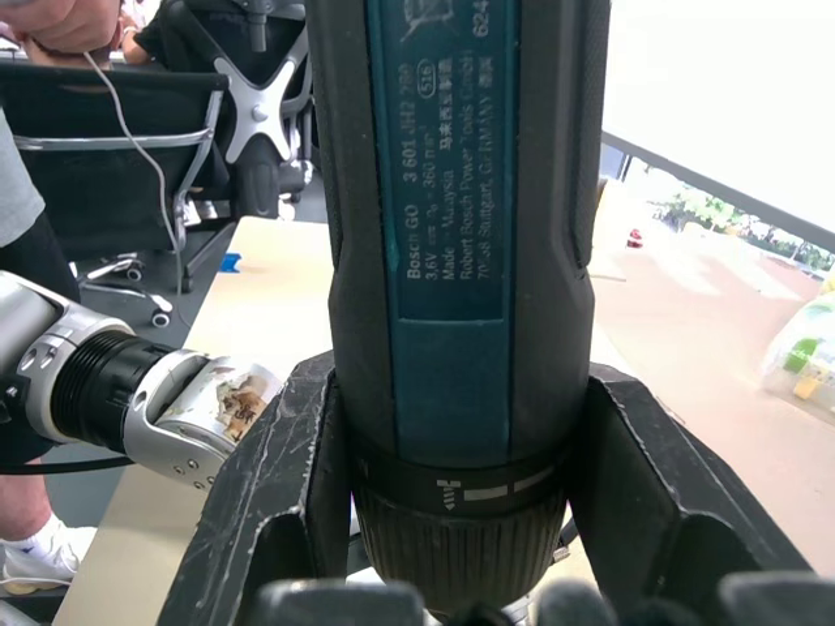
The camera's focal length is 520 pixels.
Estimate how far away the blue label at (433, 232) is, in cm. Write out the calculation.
True size ≈ 1.5 cm
Endpoints: (385, 232), (512, 232)
Size in pixels = 512 - 385 = 127 px
Distance from the camera = focal length · true size / size in pixels = 520 · 1.5 / 127 = 6.1 cm
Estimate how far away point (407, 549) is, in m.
0.079
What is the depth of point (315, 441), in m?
0.064
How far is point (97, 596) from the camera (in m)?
0.253
